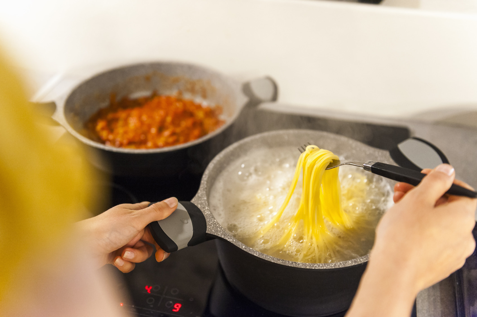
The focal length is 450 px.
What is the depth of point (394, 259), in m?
0.358
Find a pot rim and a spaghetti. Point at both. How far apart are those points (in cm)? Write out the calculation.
Pot rim: pixel (225, 236), depth ≈ 45.2 cm
Spaghetti: pixel (314, 206), depth ≈ 50.8 cm
Difference across the image ≈ 10.1 cm
Depth difference = 50.8 − 45.2 = 5.6 cm
Straight-line distance = √(difference across the image² + depth difference²) = √(10.1² + 5.6²) = 11.5 cm
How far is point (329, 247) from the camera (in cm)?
49.6
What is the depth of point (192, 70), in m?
0.781
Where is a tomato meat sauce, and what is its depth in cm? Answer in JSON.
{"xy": [152, 122], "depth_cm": 72.6}
